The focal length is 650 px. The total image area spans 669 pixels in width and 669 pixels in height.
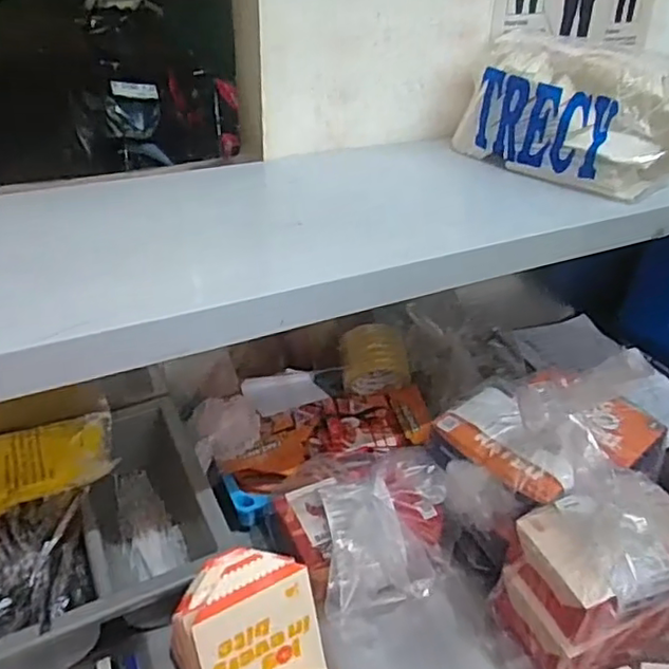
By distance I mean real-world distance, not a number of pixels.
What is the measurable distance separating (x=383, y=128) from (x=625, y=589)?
1.927ft

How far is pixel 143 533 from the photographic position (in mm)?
800

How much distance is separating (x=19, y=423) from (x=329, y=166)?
1.666 ft

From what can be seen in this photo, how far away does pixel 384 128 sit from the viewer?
0.827 m

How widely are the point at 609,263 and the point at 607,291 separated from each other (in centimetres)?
6.0

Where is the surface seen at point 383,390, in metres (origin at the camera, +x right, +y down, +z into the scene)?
(0.073, 0.079, 0.969)

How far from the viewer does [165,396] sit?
897 mm

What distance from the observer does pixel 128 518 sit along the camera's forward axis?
819 mm

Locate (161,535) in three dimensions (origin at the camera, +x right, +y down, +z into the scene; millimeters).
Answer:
(-204, 234, 803)

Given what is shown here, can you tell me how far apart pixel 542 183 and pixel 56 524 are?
2.155 ft

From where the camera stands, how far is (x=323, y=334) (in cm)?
98.3

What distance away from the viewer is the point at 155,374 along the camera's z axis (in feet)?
2.996

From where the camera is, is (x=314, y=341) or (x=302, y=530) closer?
(x=302, y=530)

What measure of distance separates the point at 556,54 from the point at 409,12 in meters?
0.193

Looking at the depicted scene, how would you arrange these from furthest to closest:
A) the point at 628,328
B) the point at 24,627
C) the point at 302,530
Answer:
1. the point at 628,328
2. the point at 302,530
3. the point at 24,627

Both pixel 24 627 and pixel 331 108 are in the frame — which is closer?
pixel 24 627

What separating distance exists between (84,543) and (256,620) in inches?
9.42

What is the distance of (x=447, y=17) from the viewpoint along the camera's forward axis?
2.550 ft

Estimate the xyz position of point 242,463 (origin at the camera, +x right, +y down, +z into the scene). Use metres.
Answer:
(-0.116, 0.161, 0.856)

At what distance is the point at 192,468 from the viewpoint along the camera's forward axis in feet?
2.591

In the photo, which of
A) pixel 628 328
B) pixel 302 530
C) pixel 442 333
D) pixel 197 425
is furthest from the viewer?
pixel 628 328

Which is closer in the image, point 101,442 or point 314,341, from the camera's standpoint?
point 101,442

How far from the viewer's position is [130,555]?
78.8 cm
